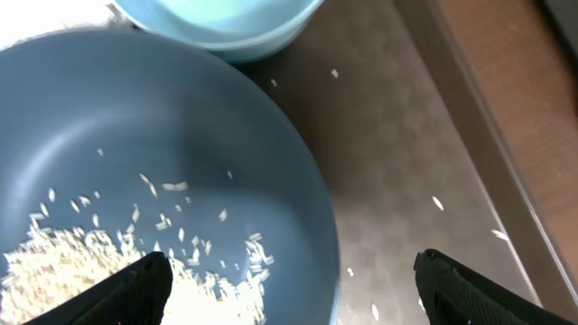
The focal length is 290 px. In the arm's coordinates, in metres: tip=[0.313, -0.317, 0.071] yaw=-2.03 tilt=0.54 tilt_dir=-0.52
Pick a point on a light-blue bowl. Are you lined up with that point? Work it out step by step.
Light-blue bowl: at (241, 28)
Going straight down, the gripper lands at: (285, 234)
Error right in the image ≈ -0.027 m
Error up in the image ≈ 0.120 m
Image right, in the arm's axes = (cos(yaw), sin(yaw)) = (cos(-2.03), sin(-2.03)) = (-0.443, -0.896)
Image up, in the arm's axes = (-sin(yaw), cos(yaw)) = (0.896, -0.443)
Move = error right × image right + error up × image up = -0.027 × (-0.443, -0.896) + 0.120 × (0.896, -0.443) = (0.119, -0.029) m
Target = tip + move = (0.313, -0.317) + (0.119, -0.029) = (0.432, -0.346) m
Distance to move = √(0.119² + (-0.029)²) = 0.122 m
Lined up (within 0.02 m)? 0.122 ≥ 0.02, so no
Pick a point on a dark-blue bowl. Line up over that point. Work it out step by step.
Dark-blue bowl: at (121, 91)
Going straight down, the gripper lands at: (285, 234)
Error right in the image ≈ -0.086 m
Error up in the image ≈ 0.076 m
Image right, in the arm's axes = (cos(yaw), sin(yaw)) = (cos(-2.03), sin(-2.03)) = (-0.443, -0.896)
Image up, in the arm's axes = (-sin(yaw), cos(yaw)) = (0.896, -0.443)
Move = error right × image right + error up × image up = -0.086 × (-0.443, -0.896) + 0.076 × (0.896, -0.443) = (0.106, 0.043) m
Target = tip + move = (0.313, -0.317) + (0.106, 0.043) = (0.419, -0.274) m
Distance to move = √(0.106² + 0.043²) = 0.114 m
Lined up before moving (within 0.02 m)? 0.114 ≥ 0.02, so no
